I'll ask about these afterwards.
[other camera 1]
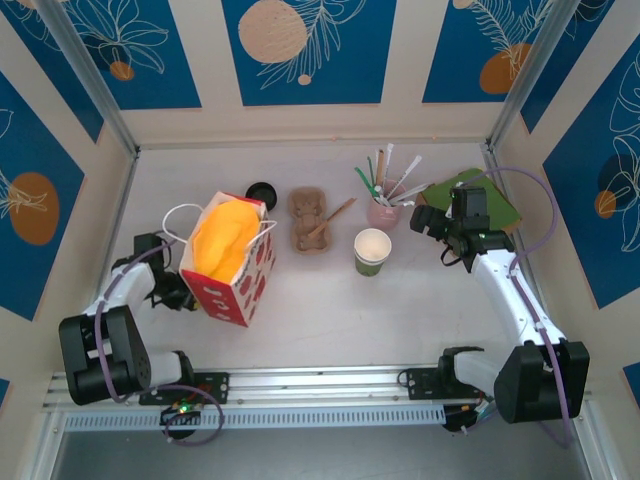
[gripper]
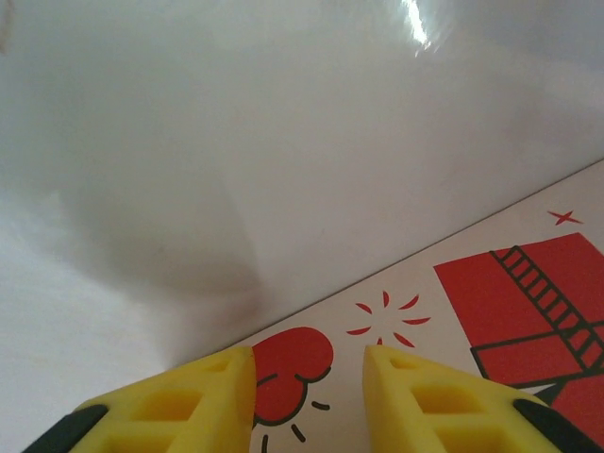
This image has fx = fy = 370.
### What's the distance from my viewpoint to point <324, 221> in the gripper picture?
10.3 cm.

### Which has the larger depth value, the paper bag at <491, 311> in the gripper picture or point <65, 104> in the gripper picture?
The paper bag at <491, 311> in the gripper picture.

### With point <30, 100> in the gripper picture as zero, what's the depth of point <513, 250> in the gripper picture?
5.5 cm.

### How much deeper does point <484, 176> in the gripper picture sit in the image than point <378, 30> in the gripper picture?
4.2 cm.

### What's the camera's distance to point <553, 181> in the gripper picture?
13.5 cm.

